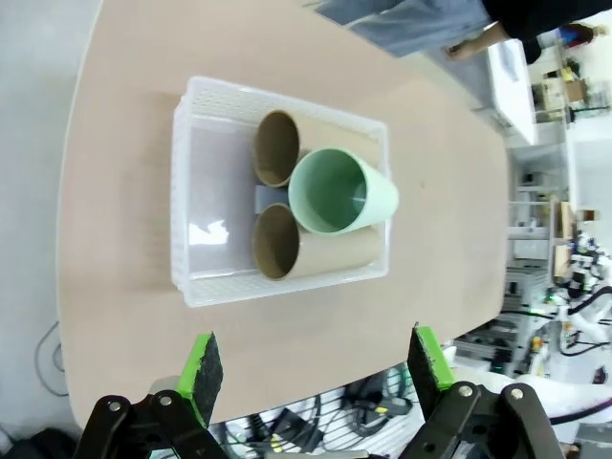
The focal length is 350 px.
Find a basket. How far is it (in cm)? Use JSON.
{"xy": [206, 196], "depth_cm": 37.8}
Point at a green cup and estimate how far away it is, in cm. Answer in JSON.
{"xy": [339, 191], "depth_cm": 37.5}
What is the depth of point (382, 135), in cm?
46.3
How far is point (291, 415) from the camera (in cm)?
62.3
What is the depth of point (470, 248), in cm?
81.2
